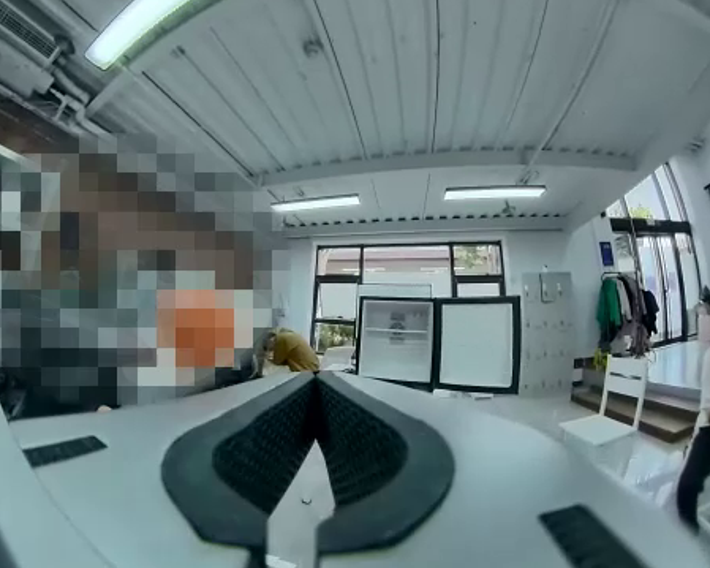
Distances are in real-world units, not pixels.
dist point (290, 333) to point (369, 234)? No need to be exact.
9 feet
Point to the fridge, then give the depth in feet.
(396, 337), 5 feet
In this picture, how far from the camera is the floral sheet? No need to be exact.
not visible
How far is point (397, 350) away from point (437, 136)? No need to be exact.
7 feet
